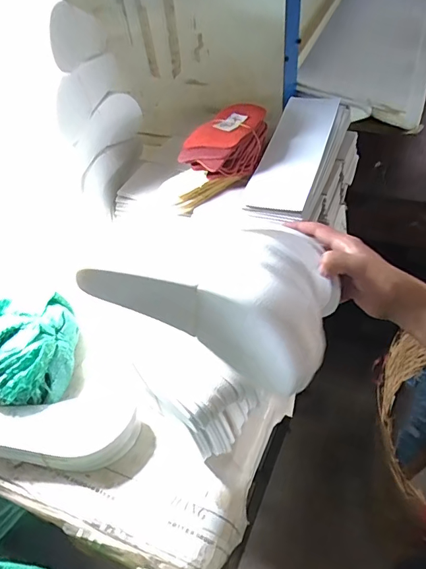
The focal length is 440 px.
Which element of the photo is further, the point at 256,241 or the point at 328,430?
the point at 328,430

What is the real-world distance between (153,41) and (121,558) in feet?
2.933

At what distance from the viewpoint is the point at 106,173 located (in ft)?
2.469

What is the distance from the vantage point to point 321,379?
4.730 ft

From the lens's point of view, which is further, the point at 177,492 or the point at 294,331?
the point at 177,492

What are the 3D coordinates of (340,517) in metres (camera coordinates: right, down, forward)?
(0.392, 0.717, 1.354)

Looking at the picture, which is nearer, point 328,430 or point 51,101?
point 51,101

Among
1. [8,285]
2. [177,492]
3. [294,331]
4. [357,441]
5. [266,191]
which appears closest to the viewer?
[294,331]

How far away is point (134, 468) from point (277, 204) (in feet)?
1.525

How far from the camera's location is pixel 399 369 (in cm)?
110.6

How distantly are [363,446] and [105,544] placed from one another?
1090 millimetres

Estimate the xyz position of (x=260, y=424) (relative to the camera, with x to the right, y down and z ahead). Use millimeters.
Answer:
(66, 198, 621)

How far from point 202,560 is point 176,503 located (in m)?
0.069

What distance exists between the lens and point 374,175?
44.74 inches

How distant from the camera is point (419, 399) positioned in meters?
1.271

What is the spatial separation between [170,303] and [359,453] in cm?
120.5

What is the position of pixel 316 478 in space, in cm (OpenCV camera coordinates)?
(32.8, 61.7, 139.8)

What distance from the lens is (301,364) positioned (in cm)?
40.4

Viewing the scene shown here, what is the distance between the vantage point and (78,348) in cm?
73.9

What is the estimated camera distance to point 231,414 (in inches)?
22.75

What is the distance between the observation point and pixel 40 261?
31.70 inches

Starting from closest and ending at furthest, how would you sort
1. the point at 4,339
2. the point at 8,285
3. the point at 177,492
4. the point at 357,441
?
the point at 177,492 → the point at 4,339 → the point at 8,285 → the point at 357,441

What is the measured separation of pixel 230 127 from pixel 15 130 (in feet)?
1.182
